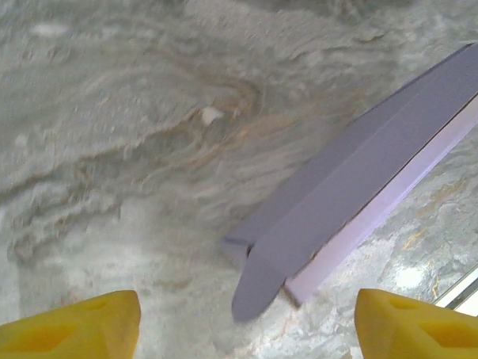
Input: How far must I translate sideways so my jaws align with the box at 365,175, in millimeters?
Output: right 67 mm
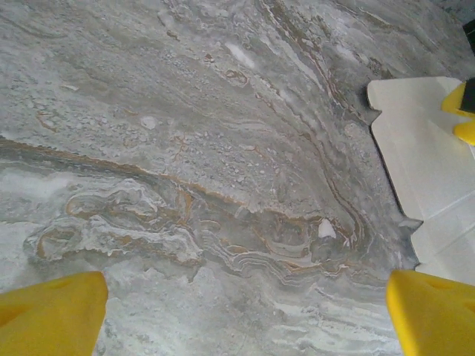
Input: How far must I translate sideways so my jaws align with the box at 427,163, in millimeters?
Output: right 239 mm
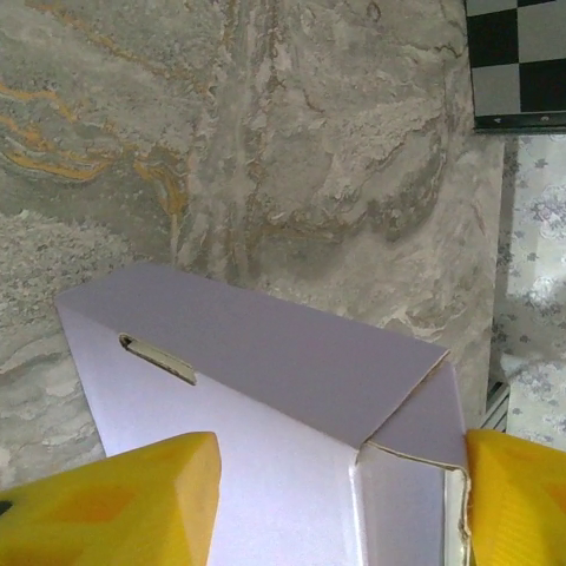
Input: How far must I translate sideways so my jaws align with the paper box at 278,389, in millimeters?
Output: left 14 mm
